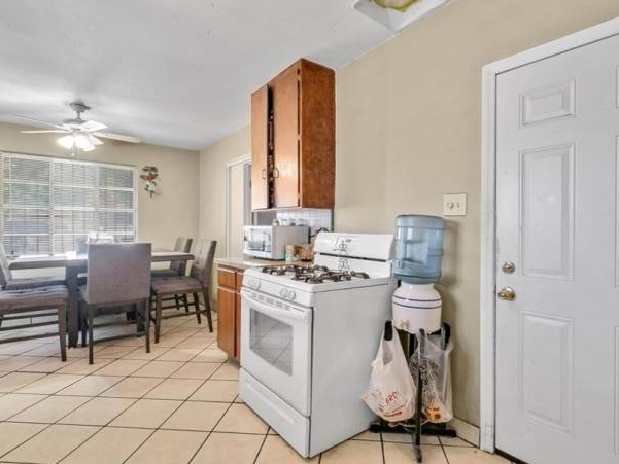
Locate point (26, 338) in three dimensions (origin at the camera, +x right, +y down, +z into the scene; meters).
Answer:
(-2.23, 0.85, 2.78)

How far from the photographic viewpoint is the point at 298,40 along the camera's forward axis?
2237mm

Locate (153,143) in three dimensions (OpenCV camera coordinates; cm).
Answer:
(-232, -134, 510)

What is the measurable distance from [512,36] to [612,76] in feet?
1.68

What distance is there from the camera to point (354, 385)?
1.71m

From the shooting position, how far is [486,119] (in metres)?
1.56

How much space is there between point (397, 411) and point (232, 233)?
3510 millimetres

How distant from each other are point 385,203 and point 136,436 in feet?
6.46

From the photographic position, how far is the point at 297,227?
283 centimetres

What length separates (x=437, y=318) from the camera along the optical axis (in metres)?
1.65

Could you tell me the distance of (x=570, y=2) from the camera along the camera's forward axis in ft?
4.32

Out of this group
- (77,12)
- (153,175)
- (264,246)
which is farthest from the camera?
(153,175)

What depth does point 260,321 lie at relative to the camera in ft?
6.49

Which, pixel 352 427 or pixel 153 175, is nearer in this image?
pixel 352 427

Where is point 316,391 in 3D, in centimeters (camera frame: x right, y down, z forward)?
(4, 77, 159)

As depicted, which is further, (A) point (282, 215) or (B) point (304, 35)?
(A) point (282, 215)

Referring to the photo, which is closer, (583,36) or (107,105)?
(583,36)

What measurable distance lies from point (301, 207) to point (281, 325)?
3.51 ft

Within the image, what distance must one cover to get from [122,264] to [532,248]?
312 centimetres

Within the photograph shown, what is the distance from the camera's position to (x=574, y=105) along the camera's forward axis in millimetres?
1285

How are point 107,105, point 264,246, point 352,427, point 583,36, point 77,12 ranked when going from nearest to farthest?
point 583,36
point 352,427
point 77,12
point 264,246
point 107,105

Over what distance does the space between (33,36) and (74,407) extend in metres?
2.43

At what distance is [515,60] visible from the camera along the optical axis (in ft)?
4.77
